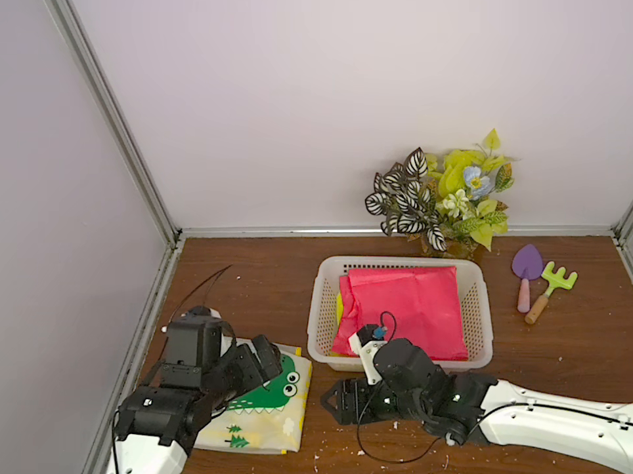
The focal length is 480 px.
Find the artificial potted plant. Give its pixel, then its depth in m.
(452, 202), 0.960 m
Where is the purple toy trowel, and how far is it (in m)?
(527, 263), 1.159 m
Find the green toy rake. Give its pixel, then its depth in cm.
(554, 278), 113.4 cm
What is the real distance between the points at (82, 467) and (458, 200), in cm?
90.1
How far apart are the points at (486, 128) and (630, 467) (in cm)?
77.2
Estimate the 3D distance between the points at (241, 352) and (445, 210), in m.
0.511
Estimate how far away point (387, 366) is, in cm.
61.1
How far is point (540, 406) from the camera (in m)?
0.533
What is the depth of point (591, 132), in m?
1.035
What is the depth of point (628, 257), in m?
1.247
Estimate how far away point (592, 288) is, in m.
1.118
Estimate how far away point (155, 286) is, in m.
1.201
